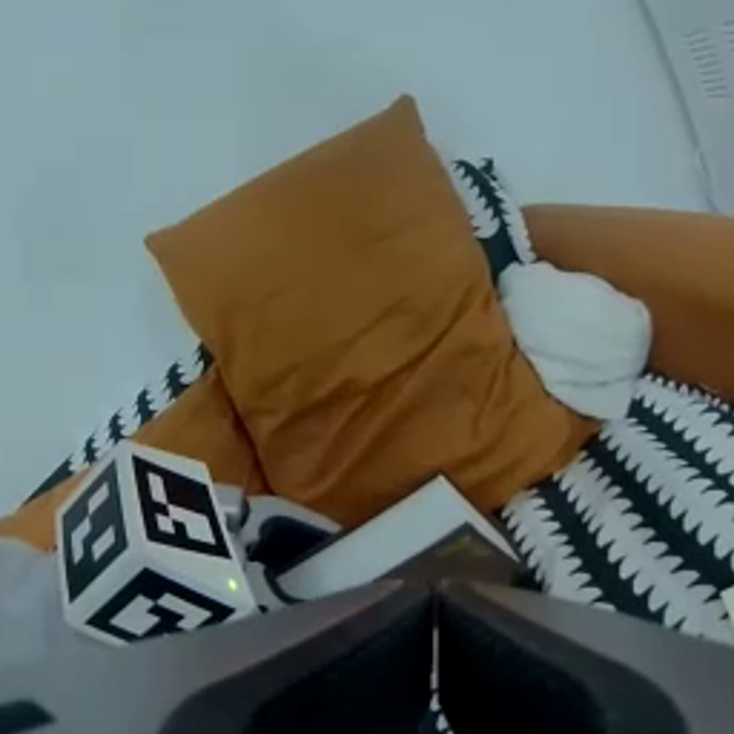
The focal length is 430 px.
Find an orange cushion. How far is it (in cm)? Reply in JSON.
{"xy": [339, 293], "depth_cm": 45.1}
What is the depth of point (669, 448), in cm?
37.5
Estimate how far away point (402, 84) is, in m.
0.560
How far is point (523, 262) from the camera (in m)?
0.578
